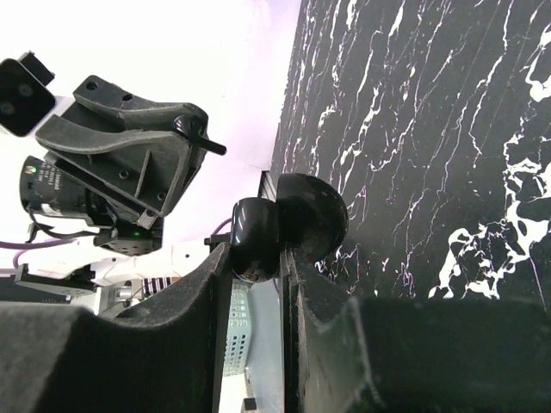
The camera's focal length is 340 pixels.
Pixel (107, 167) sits 23.2 cm from the camera.
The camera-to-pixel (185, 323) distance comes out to 6.4 cm.
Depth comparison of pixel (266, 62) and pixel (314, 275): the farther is pixel (266, 62).
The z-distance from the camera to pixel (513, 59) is 21.3 cm.
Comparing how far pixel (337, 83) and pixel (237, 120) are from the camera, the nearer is pixel (337, 83).
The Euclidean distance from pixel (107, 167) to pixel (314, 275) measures 19.0 cm.
